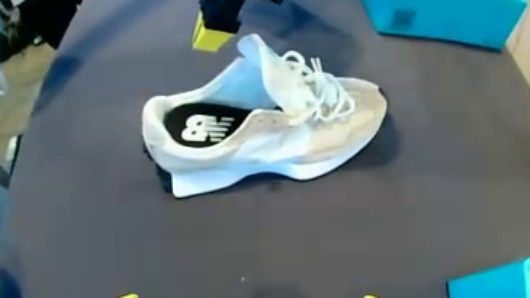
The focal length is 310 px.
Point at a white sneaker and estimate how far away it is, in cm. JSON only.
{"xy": [275, 115], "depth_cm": 27.5}
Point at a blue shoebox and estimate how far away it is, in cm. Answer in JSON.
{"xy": [465, 3], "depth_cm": 34.8}
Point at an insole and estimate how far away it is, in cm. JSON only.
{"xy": [199, 124], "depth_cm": 32.5}
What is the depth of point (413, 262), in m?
0.32
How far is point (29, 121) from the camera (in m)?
0.45
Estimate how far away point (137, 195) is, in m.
0.38
